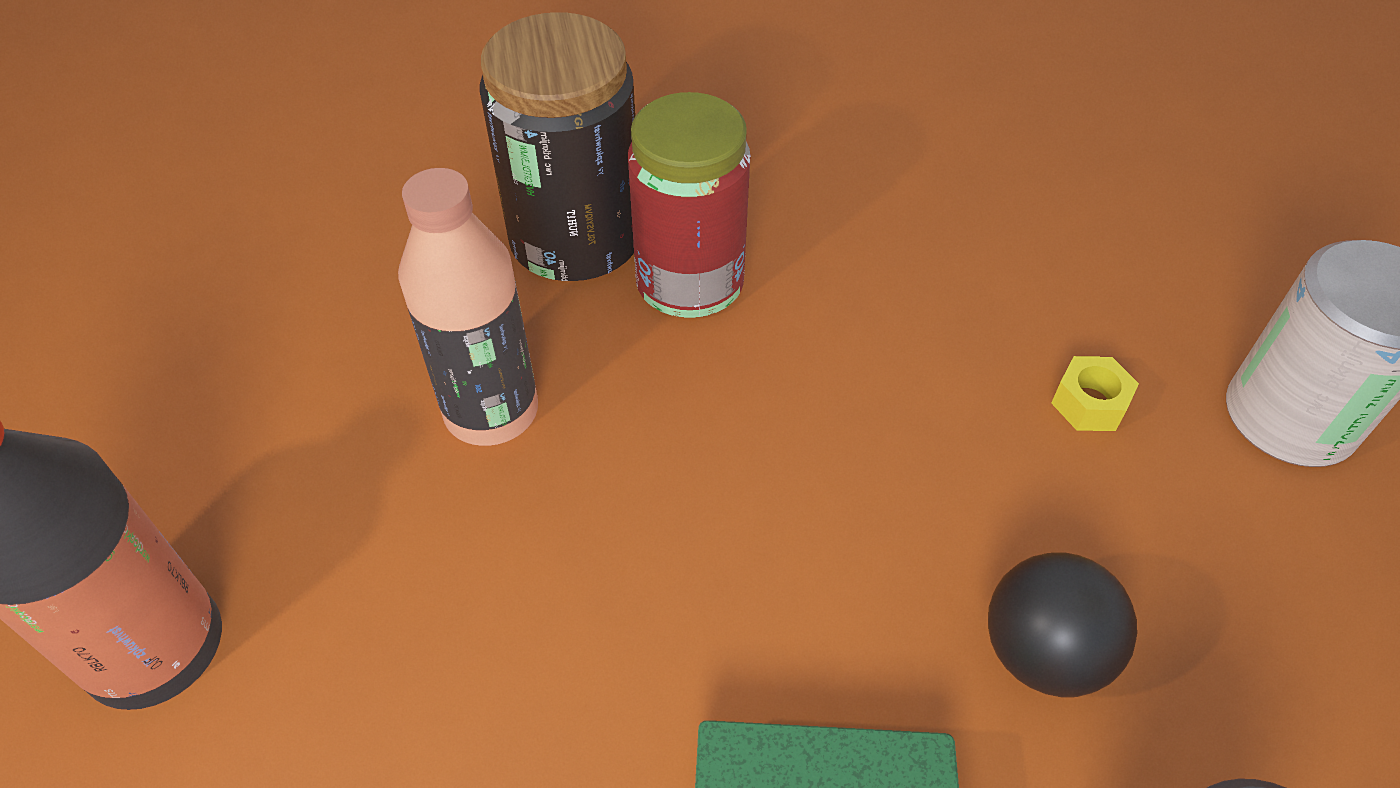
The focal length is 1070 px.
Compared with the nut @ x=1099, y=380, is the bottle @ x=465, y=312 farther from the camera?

no

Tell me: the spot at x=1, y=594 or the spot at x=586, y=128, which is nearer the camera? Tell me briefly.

The spot at x=1, y=594, by the look of it.

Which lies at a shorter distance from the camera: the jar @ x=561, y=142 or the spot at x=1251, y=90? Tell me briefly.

The nearer one is the jar @ x=561, y=142.

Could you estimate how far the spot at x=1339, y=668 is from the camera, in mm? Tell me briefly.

The camera is 528 millimetres from the spot at x=1339, y=668.

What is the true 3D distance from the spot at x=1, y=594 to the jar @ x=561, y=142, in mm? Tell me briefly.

Somewhere around 338 millimetres.

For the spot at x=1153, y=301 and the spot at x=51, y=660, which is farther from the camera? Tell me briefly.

I'd go with the spot at x=1153, y=301.

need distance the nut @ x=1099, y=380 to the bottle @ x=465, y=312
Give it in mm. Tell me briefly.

Close to 364 millimetres.

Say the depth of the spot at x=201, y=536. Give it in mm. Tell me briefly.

Maybe 571 millimetres.

